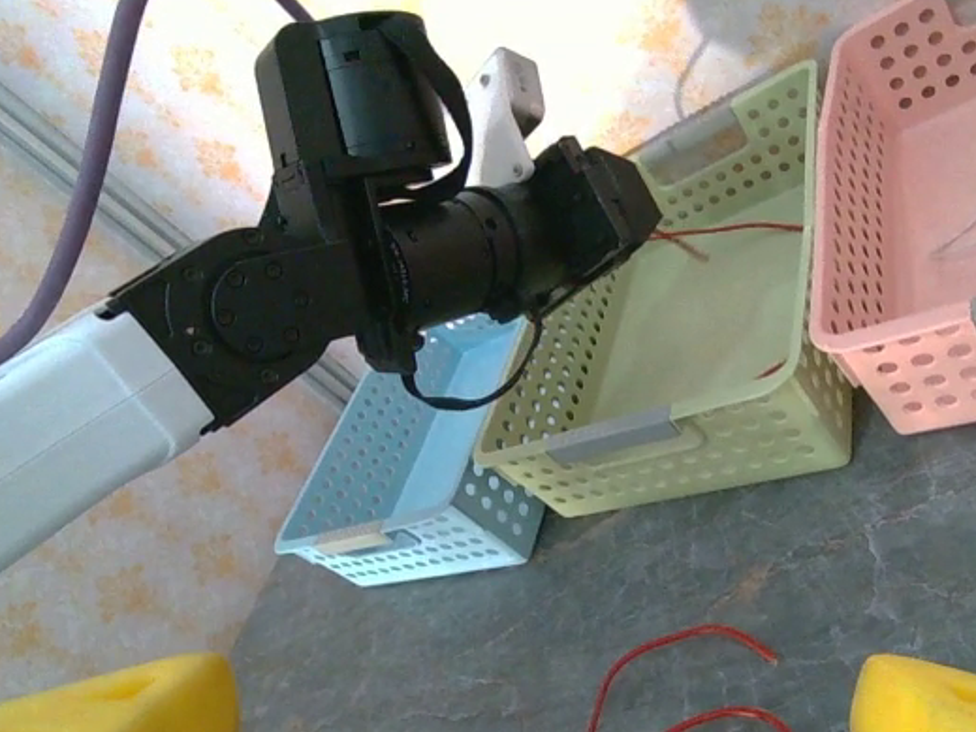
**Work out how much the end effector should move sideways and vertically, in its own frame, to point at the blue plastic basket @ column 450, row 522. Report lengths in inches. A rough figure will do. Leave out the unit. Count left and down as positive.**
[2, 7]

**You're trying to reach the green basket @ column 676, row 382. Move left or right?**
right

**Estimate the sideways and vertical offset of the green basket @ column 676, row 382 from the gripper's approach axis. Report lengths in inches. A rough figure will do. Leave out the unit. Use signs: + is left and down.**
[-4, 5]

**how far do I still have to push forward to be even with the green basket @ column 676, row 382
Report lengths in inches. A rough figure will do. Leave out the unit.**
15

